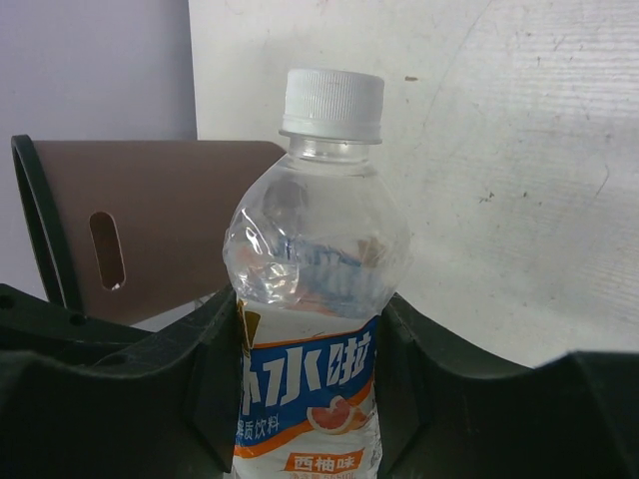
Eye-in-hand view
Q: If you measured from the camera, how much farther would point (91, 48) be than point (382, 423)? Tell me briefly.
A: My estimate is 41.4 centimetres.
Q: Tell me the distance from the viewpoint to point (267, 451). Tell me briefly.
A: Estimated at 12.1 centimetres.
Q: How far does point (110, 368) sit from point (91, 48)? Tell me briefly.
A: Straight line: 60.3 centimetres.
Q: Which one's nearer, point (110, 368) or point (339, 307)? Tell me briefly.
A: Point (110, 368) is closer to the camera.
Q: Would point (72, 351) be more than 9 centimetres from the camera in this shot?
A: yes
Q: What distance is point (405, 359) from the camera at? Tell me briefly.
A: 8.2 centimetres.
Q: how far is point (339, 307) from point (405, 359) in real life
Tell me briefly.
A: Looks like 2.9 centimetres.
